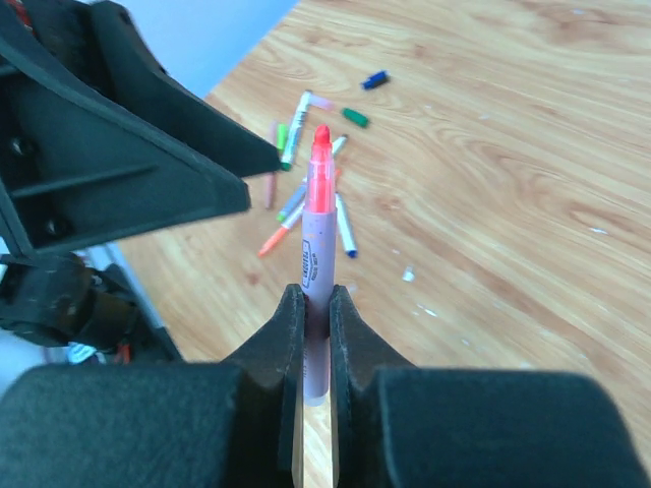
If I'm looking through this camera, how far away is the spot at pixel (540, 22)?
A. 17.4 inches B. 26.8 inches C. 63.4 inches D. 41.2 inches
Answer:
A
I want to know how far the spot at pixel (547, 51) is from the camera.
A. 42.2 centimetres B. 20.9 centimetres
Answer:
A
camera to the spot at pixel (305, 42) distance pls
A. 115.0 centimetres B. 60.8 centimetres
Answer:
B
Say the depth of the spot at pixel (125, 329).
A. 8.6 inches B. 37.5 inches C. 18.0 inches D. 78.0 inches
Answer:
C
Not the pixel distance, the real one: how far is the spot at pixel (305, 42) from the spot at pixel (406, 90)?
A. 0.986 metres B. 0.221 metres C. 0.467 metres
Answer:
B
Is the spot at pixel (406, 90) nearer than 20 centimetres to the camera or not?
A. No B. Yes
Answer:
A
